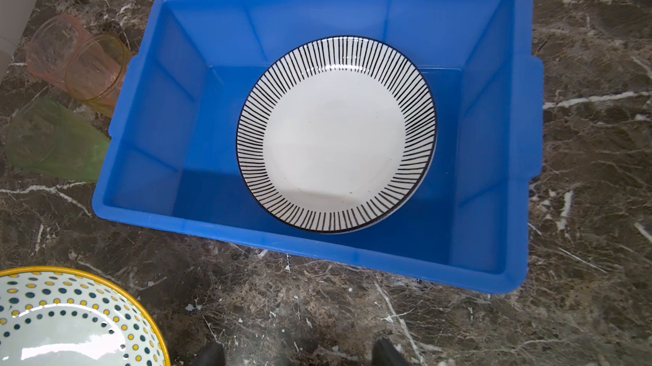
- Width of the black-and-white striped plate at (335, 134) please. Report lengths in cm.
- 20.1 cm.
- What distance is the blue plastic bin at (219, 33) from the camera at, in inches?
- 12.2 in.
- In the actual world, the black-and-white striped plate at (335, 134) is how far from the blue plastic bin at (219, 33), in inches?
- 7.4 in.
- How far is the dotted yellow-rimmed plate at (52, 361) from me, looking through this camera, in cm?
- 23.1 cm.
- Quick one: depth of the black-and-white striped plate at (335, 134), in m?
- 0.278 m.
